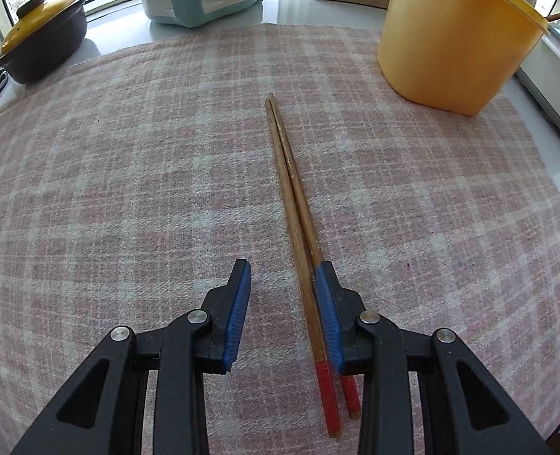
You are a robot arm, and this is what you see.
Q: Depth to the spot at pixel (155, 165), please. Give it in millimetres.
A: The depth is 155 millimetres.
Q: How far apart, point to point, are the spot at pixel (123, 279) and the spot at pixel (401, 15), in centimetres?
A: About 27.4 centimetres, straight-line.
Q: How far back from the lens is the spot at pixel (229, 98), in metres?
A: It's roughly 0.179 metres from the lens.
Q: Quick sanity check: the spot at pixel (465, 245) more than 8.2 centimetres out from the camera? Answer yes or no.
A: yes
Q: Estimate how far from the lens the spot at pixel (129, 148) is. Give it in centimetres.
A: 15.9 centimetres from the camera.
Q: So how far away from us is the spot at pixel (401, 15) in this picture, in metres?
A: Maybe 0.138 metres.
